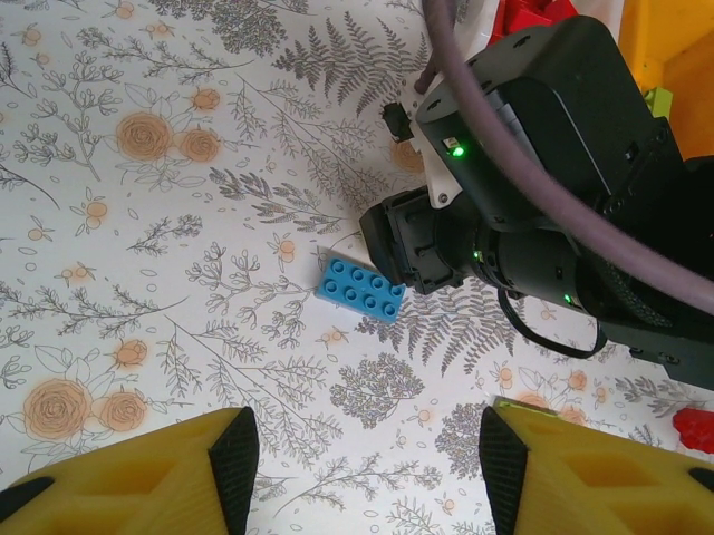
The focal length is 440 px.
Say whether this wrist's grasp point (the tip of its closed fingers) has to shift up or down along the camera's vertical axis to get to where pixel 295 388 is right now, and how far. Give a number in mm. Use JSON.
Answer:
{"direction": "down", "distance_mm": 56}

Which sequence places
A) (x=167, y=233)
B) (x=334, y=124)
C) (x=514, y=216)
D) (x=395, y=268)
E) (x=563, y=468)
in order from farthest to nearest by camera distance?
(x=334, y=124), (x=167, y=233), (x=395, y=268), (x=514, y=216), (x=563, y=468)

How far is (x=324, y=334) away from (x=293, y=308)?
31mm

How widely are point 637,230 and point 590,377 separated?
0.284 metres

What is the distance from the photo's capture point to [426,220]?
0.268 metres

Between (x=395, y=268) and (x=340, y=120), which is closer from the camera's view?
(x=395, y=268)

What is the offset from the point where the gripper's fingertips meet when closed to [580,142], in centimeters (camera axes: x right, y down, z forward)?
(6.9, -7.5, 4.5)

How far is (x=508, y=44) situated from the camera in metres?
0.166

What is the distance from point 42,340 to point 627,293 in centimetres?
34.3

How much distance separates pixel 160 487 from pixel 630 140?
0.555 ft

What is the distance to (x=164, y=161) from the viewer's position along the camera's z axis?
0.330 m

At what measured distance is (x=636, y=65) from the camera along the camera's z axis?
0.359m

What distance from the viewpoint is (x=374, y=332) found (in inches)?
13.75

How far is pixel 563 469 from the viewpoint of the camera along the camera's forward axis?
0.064m

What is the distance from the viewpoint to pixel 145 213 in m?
0.321

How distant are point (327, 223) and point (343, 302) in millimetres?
69

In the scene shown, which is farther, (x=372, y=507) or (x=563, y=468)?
(x=372, y=507)

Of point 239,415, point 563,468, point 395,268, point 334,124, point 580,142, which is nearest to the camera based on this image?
point 563,468

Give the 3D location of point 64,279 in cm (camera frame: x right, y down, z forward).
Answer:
(-20.8, 0.8, 30.1)

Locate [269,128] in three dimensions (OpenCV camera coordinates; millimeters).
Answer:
(-75, -114, 354)

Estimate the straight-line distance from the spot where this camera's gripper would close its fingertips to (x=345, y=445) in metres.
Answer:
0.257

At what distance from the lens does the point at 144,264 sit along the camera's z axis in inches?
12.42

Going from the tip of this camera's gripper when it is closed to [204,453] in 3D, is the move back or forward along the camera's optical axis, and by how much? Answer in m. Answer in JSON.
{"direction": "back", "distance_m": 0.024}

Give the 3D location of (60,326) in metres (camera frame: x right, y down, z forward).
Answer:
(-0.207, 0.040, 0.297)

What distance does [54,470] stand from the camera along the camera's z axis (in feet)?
0.214

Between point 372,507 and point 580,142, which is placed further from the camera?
point 372,507

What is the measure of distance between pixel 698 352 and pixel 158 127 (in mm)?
355
